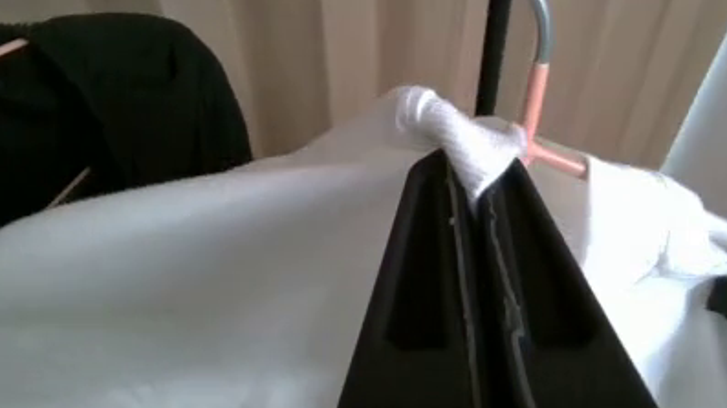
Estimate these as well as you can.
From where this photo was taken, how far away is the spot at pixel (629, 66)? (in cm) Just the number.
117.9
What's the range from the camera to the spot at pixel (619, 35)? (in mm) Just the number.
1094
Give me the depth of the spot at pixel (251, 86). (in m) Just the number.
0.840
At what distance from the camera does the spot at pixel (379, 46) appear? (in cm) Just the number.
87.7
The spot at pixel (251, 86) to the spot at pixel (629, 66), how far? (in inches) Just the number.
31.0
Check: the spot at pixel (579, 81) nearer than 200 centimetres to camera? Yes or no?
Yes.
